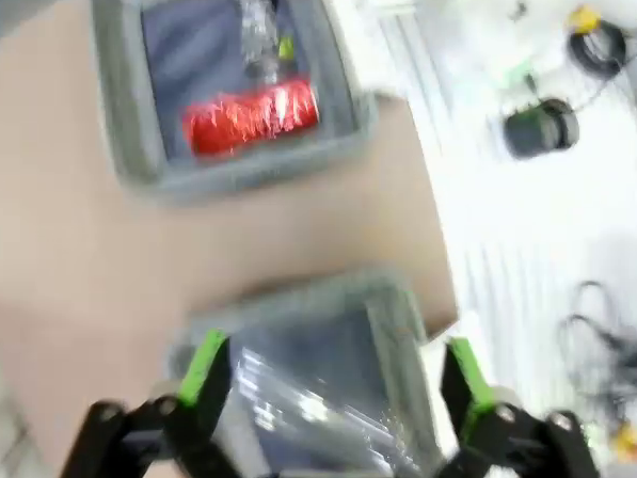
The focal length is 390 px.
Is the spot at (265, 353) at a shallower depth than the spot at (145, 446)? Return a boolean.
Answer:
False
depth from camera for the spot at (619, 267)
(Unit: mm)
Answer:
Approx. 558 millimetres
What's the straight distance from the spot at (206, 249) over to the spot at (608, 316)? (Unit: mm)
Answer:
Approx. 687 millimetres
